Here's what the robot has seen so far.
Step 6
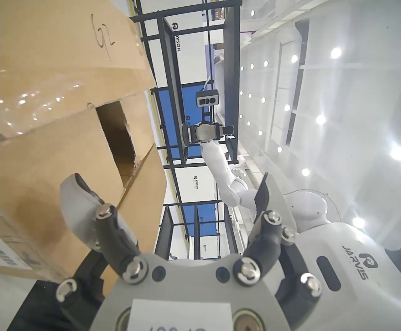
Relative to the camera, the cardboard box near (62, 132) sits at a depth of 0.12m.
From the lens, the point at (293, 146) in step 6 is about 4.71m away.
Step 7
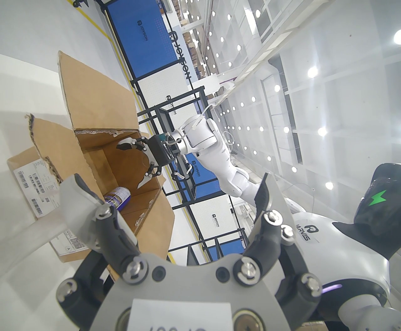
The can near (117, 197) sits 0.44m from the camera.
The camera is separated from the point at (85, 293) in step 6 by 0.06m.
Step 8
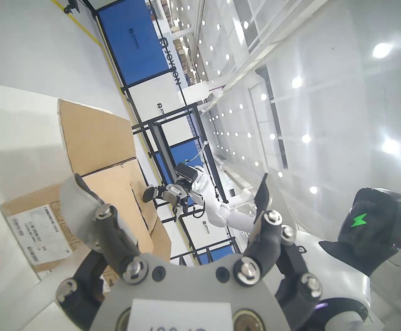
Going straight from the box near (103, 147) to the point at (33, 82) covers 1.45m.
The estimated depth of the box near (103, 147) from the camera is 0.31m.
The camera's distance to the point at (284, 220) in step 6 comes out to 0.09m.
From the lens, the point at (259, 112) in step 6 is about 5.39m away.
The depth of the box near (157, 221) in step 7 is 0.42m.
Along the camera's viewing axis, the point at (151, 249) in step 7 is 0.33m out.
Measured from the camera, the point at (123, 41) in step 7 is 2.74m away.
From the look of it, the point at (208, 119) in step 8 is 6.50m from the camera.
